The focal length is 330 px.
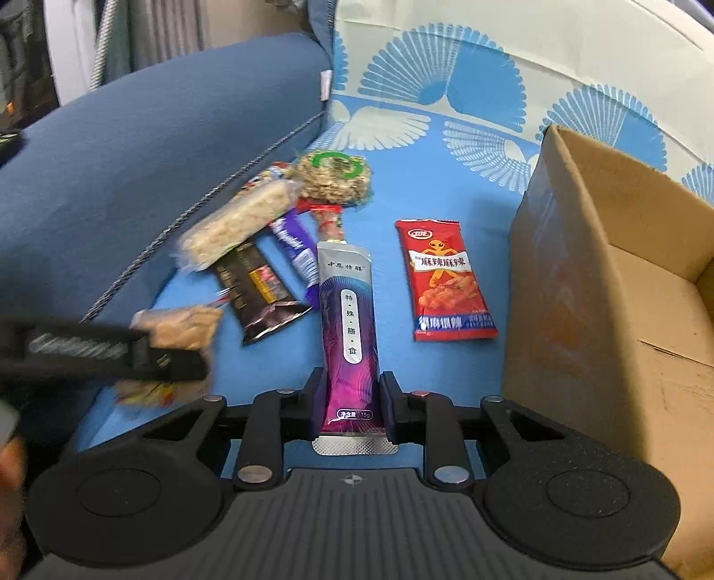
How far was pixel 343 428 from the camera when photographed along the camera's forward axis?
0.424 ft

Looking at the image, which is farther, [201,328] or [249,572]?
[201,328]

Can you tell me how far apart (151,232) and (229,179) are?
0.386 feet

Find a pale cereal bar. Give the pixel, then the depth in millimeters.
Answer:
[237,223], 264 millimeters

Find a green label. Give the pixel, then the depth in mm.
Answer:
(353,169), 346 mm

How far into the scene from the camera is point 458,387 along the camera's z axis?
0.215m

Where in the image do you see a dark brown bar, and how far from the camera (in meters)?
[259,290], 0.241 meters

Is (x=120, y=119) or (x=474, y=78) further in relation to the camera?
(x=474, y=78)

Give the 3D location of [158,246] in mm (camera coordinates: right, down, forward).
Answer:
(-170, -45, 252)

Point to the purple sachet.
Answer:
(350, 330)

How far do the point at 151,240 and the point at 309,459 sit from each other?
0.218 m

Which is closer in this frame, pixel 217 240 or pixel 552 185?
pixel 552 185

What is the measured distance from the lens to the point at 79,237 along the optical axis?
0.171 metres

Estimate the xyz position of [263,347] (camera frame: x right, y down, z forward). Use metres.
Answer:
(-0.064, 0.035, 0.230)

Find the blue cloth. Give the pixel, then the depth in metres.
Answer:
(446,214), 0.347 metres

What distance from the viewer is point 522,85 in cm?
40.0

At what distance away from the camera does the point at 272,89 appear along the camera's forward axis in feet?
1.118

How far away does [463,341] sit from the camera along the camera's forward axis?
0.240m

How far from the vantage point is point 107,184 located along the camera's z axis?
0.601ft

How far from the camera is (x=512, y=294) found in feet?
0.850

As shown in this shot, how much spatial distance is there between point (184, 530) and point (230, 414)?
48mm

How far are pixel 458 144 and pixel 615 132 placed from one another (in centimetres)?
29.3

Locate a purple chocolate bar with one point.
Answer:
(295, 246)
